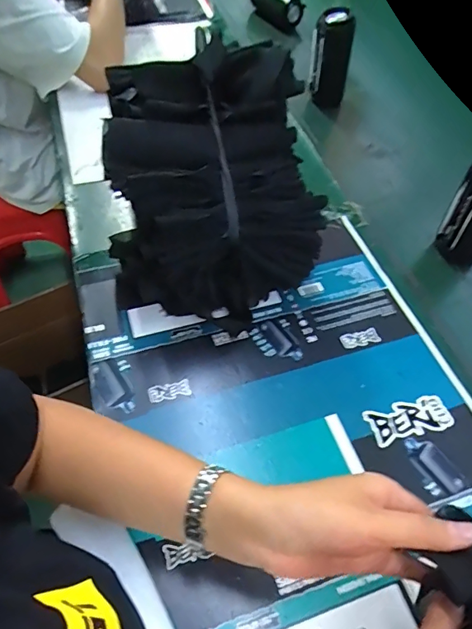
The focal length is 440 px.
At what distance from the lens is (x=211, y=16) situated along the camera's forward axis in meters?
0.907

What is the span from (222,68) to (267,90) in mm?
57

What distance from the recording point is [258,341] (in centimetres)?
50.7

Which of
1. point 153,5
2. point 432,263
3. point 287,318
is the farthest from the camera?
point 153,5

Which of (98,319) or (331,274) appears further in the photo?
(331,274)

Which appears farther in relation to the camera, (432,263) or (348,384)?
(432,263)

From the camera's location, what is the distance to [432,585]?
28.8 centimetres

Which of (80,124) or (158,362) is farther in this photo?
(80,124)

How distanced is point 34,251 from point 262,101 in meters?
1.210

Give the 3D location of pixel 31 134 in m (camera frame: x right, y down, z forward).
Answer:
(-0.397, -0.351, 0.863)

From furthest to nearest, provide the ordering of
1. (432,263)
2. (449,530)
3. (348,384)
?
(432,263)
(348,384)
(449,530)

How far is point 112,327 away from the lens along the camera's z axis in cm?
51.4

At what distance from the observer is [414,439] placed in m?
0.446

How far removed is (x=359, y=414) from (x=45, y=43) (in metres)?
0.705

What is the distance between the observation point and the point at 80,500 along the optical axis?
0.336 metres

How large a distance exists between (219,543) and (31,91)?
0.814 m

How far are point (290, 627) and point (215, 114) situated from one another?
0.449 meters

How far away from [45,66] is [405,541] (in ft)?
2.746

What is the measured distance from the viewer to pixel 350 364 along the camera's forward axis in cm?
49.5

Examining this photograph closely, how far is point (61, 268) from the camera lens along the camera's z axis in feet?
4.742

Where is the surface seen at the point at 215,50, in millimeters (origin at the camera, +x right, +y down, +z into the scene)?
(-20, -253, 424)

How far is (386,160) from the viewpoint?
70.9 centimetres

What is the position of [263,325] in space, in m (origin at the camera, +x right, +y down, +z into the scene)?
(0.032, 0.013, 0.517)
